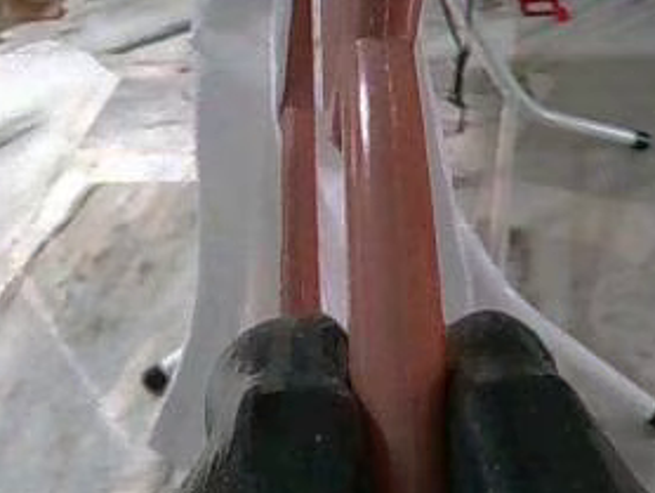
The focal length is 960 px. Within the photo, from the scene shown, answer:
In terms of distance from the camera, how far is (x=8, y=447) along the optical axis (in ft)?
3.589

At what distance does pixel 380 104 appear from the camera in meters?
0.105

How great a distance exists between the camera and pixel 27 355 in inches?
47.51

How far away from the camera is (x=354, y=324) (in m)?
0.085

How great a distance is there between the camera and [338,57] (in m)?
0.116

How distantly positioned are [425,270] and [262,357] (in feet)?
0.059

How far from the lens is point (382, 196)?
0.313 ft

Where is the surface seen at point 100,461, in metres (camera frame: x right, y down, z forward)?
(-0.252, 0.240, 1.055)

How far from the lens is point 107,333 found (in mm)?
1214

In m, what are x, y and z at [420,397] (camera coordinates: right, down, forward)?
(0.008, 0.013, 0.078)

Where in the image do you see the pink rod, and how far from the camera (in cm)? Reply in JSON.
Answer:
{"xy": [394, 482], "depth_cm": 7.2}

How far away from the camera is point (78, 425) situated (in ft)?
3.612
